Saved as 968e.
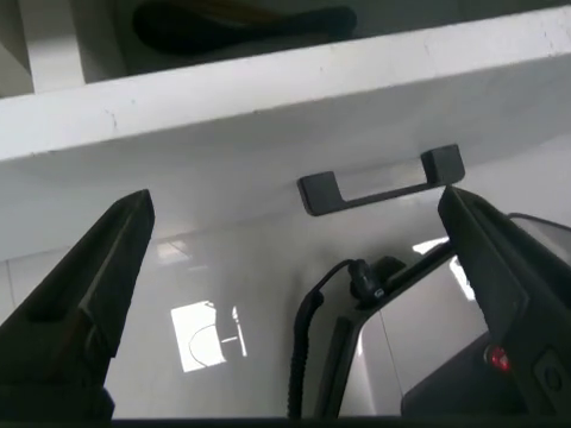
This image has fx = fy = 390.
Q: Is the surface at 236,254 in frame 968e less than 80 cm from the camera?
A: yes
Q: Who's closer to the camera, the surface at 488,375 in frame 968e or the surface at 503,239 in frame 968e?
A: surface at 503,239 in frame 968e
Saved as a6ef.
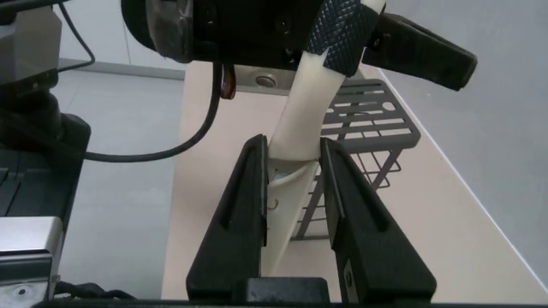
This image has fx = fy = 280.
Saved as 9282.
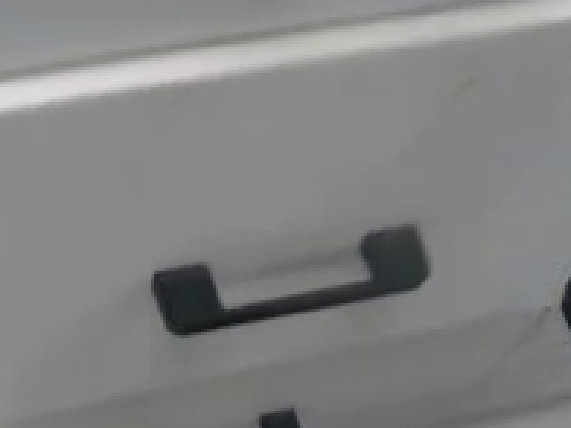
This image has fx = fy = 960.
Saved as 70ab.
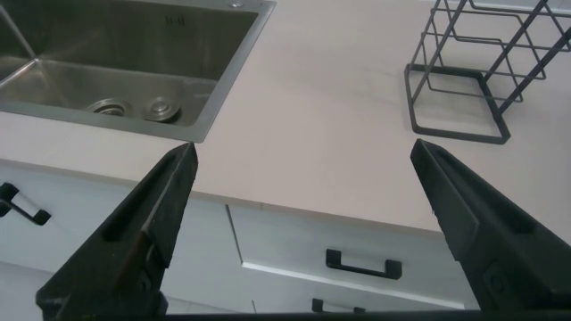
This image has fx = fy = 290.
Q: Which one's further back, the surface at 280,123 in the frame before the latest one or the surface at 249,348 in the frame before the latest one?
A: surface at 249,348 in the frame before the latest one
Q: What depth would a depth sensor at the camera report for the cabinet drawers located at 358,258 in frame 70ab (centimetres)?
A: 41.4
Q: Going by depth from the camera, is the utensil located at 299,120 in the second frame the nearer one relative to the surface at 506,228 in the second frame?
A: yes
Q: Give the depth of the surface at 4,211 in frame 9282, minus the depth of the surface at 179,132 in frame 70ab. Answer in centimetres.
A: -7.2
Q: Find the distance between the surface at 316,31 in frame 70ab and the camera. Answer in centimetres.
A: 53.7
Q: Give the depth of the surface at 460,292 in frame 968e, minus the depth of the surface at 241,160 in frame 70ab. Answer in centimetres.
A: 9.9
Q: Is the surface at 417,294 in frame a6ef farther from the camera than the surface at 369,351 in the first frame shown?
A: no
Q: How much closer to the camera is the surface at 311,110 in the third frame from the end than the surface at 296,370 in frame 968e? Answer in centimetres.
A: 40.4
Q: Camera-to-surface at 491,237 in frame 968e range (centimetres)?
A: 10.2
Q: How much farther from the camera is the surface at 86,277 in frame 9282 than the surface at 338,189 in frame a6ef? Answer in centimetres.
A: 25.8
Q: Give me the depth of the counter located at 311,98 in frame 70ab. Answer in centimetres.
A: 41.9
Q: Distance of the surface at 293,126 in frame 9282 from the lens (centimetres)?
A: 31.8
